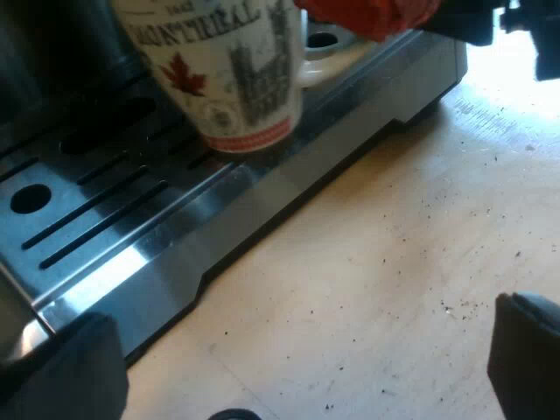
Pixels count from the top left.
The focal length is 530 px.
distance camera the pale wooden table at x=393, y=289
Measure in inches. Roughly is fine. 11
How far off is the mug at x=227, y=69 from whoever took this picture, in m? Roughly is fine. 0.21
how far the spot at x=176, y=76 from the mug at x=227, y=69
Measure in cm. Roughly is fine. 2
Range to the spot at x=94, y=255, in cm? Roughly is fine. 23
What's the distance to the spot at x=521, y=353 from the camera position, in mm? 103
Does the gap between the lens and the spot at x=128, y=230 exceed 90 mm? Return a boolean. True
